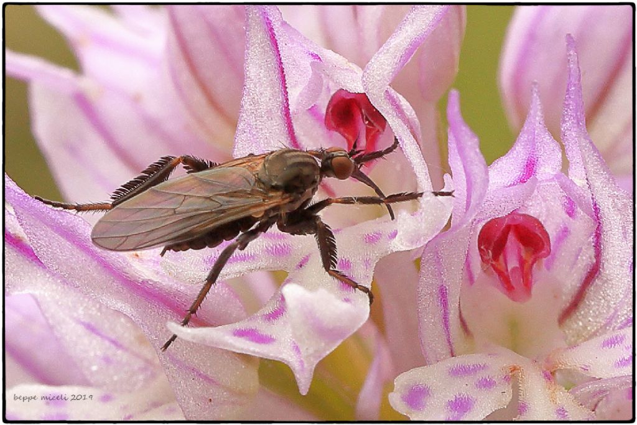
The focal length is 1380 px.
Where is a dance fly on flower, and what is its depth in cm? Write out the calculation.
Position in the image: (233, 206)
Opposite edges: (38, 200), (450, 193)
Apparent size = sqrt((450 - 38)^2 + (200 - 193)^2) = 412 px
Actual size ≈ 1.5 cm
Distance = focal length * actual size / apparent size = 1380 * 1.5 / 412 = 5.0 cm
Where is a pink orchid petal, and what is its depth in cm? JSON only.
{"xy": [606, 229], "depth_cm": 4.6}
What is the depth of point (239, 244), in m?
0.05
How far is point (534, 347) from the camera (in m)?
0.05
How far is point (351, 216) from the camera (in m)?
0.05
